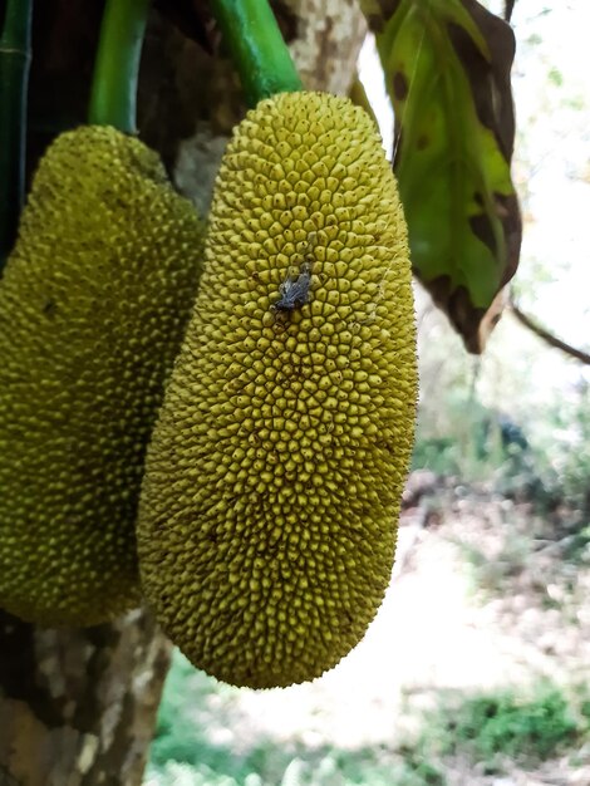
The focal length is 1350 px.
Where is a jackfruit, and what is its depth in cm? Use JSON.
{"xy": [284, 404], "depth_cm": 59.4}
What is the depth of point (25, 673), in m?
0.739
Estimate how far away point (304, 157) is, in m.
0.603
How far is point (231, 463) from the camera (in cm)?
59.8
